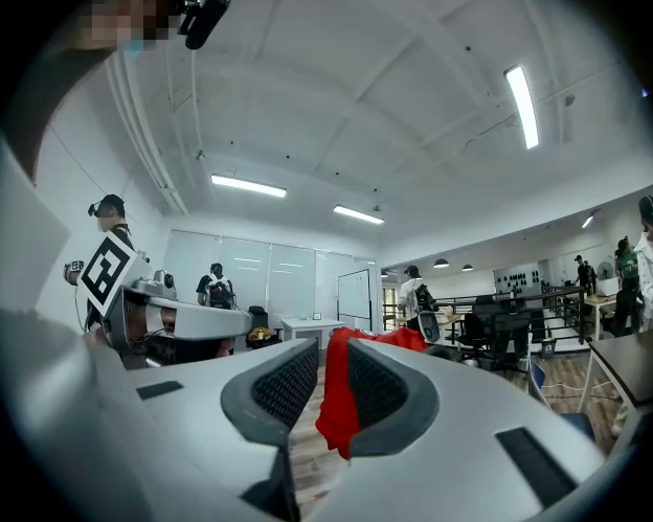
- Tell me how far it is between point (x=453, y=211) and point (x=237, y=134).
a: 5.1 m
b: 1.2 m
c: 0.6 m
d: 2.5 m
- a
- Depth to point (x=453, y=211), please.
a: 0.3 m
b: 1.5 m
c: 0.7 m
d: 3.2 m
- d
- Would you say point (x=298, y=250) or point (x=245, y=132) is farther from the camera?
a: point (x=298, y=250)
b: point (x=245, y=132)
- a
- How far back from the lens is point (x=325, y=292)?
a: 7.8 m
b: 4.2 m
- b
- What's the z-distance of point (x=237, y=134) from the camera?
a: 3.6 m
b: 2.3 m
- b
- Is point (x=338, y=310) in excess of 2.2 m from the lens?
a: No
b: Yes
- b
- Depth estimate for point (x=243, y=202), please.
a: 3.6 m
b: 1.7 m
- a
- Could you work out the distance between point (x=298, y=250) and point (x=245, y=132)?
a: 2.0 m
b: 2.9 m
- b
